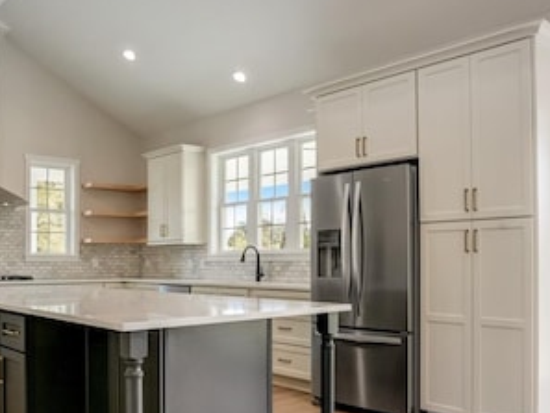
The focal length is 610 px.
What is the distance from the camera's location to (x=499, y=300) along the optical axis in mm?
3836

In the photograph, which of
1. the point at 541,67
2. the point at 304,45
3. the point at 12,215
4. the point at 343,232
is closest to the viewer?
the point at 541,67

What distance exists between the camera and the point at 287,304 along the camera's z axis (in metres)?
2.89

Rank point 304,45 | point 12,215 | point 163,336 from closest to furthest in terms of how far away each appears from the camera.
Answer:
point 163,336 → point 304,45 → point 12,215

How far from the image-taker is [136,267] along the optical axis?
26.7ft

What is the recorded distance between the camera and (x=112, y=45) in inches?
258

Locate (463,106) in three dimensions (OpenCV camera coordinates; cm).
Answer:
(119, -62, 408)

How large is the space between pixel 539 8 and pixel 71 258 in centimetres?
568

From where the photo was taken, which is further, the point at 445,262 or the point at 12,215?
the point at 12,215

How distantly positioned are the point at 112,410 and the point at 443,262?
2375 mm

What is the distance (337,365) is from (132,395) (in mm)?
2547

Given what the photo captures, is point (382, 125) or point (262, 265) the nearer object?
point (382, 125)

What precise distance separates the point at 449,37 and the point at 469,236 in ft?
5.65

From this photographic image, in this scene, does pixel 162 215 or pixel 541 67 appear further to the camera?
pixel 162 215

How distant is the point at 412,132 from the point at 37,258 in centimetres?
489

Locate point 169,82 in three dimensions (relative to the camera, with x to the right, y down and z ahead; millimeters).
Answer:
(-1182, -1351, 6854)

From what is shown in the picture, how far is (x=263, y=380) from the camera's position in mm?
2912

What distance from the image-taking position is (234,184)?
276 inches

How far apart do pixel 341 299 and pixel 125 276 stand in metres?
4.21

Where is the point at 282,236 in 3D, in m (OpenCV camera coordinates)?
(0.06, 0.32, 6.34)

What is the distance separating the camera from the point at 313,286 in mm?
4739

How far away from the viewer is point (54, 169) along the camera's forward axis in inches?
297

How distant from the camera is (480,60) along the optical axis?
159 inches
